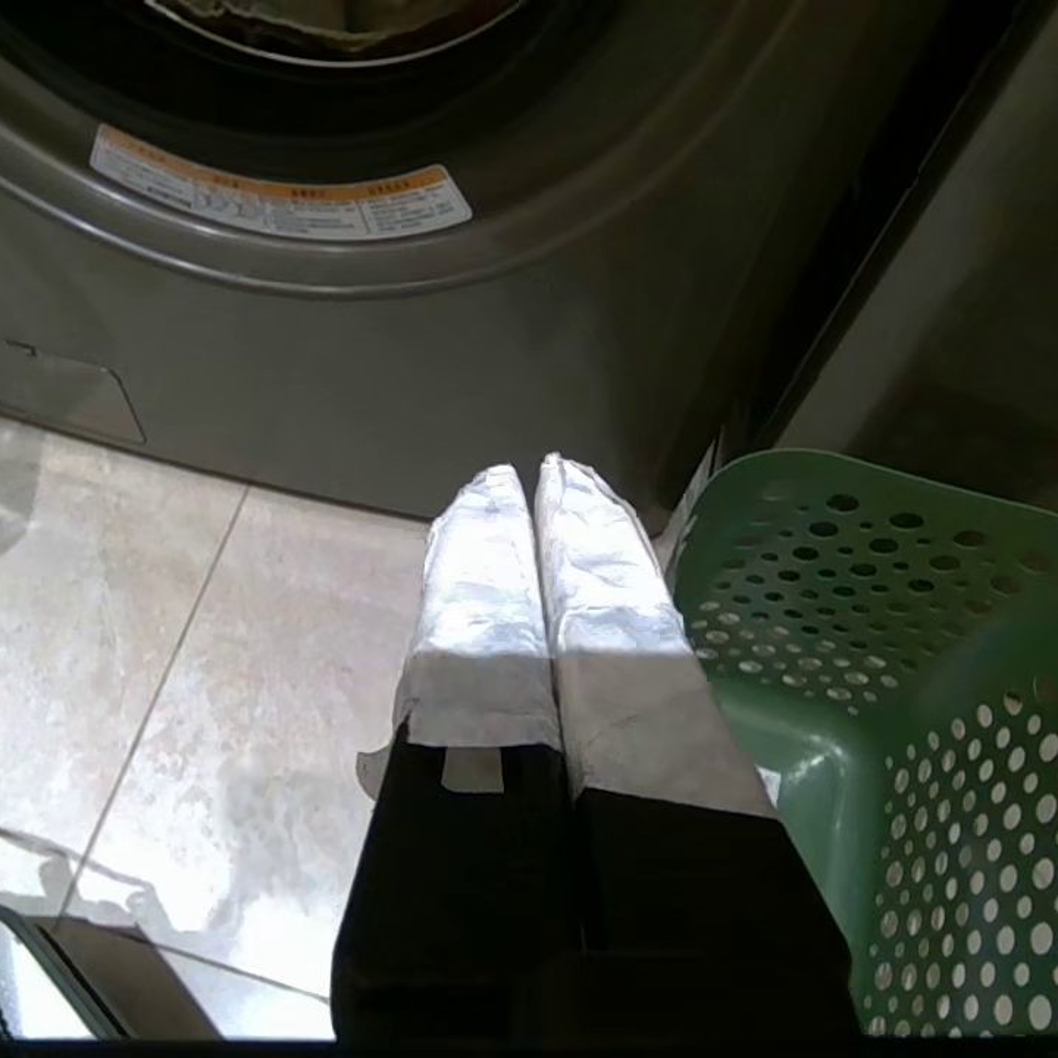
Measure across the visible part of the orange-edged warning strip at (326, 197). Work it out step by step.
Physical span: about 24.7 cm
Endpoints: (93, 168), (472, 215)
Span in pixels = sqrt((472 - 93)^2 + (215 - 168)^2) = 382 px
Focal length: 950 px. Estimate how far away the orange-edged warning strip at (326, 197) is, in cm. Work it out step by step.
Depth = focal length * physical span / span in pixels = 950 * 24.7 / 382 = 61.4 cm
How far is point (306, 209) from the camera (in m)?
0.59
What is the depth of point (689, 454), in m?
0.73
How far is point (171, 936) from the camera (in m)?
0.71
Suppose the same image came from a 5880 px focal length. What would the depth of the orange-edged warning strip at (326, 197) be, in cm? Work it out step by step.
Depth = focal length * physical span / span in pixels = 5880 * 24.7 / 382 = 380.2 cm
